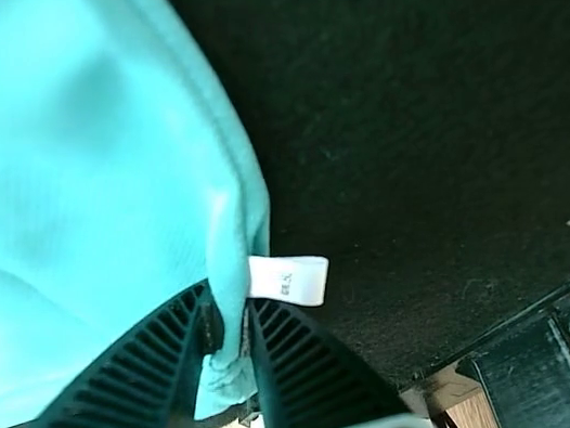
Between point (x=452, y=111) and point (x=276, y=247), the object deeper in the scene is point (x=276, y=247).
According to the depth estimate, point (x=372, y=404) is 9 cm from the camera.
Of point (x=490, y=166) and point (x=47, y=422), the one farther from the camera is point (x=490, y=166).
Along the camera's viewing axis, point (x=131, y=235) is 11 cm out.
